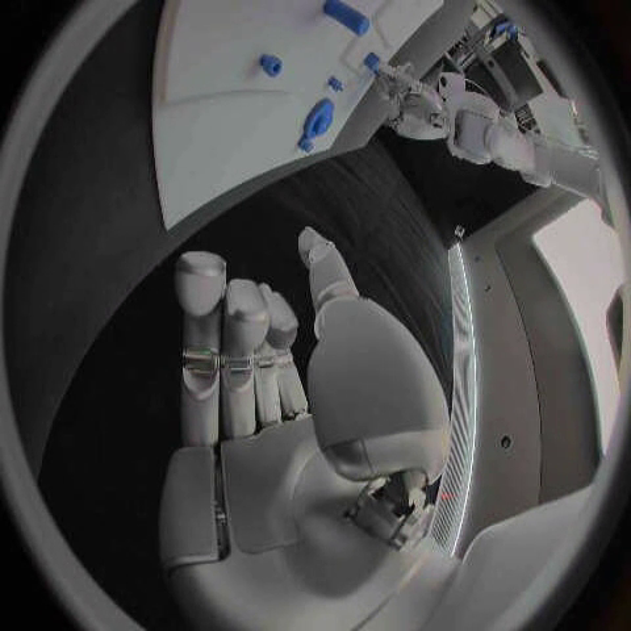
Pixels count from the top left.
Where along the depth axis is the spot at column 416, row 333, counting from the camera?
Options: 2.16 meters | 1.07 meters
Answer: 1.07 meters
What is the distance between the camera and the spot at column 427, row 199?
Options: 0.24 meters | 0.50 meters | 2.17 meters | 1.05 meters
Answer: 2.17 meters
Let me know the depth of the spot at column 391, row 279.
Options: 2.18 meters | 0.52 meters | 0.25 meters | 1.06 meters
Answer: 1.06 meters
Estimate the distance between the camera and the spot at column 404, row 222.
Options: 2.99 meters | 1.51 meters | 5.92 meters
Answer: 1.51 meters
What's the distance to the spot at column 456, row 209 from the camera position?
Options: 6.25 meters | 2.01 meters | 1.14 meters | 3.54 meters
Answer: 2.01 meters
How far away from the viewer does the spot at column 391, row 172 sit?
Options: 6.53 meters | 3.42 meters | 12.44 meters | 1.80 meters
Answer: 1.80 meters
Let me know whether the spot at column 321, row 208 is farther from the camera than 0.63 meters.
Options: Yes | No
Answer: Yes
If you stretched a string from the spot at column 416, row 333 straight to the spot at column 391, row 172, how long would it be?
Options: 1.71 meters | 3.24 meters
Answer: 1.71 meters
